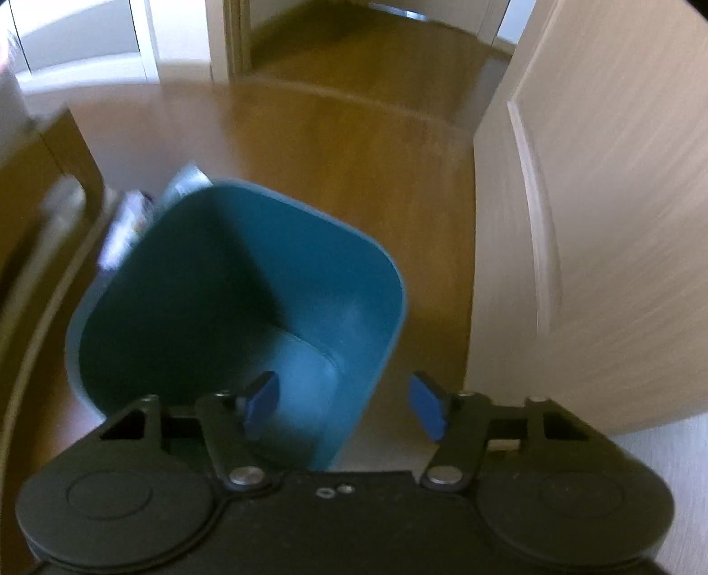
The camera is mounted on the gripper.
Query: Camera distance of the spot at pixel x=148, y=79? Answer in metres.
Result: 0.903 m
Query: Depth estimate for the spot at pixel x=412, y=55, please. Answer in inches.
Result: 42.7 in
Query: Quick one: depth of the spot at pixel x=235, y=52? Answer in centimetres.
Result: 81.8 cm
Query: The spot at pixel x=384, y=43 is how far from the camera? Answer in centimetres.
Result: 111.5 cm
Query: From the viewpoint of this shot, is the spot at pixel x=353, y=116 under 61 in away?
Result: Yes
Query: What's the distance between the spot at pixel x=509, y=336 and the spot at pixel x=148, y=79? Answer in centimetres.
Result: 133.3 cm
